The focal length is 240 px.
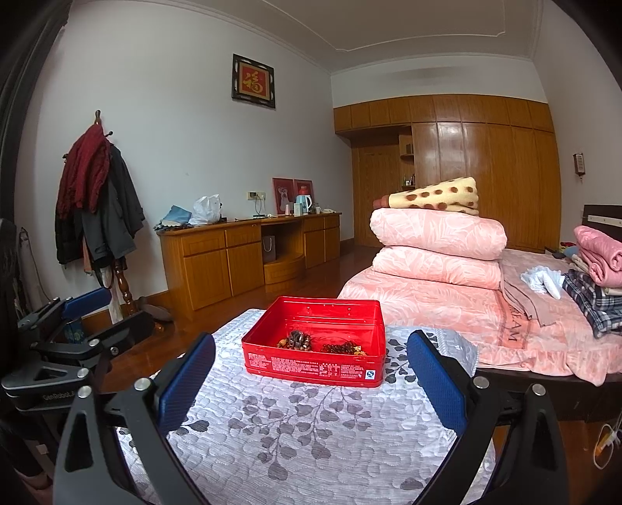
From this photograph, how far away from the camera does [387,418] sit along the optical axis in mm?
280

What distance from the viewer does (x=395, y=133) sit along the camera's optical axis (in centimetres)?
336.9

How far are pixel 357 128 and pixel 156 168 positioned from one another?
122.39 inches

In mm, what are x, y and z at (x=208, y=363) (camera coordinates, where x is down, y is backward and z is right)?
(47, -99, -49)

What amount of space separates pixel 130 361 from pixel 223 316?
78.0 cm

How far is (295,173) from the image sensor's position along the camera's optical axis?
9.903ft

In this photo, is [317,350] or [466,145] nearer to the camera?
[317,350]

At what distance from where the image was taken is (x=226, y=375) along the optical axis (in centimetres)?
38.9

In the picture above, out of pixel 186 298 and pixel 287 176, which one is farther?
pixel 287 176

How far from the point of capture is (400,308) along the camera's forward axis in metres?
0.845

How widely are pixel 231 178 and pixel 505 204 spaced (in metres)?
3.448

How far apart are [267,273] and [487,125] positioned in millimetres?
3478

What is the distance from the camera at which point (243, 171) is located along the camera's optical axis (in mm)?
2369

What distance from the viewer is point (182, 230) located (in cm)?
148.0

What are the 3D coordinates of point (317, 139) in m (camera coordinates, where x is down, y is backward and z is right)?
(-1.920, -3.307, 0.093)

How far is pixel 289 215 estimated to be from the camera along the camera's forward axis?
2483 mm

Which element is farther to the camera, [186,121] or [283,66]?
[283,66]

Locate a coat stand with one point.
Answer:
[97,202]
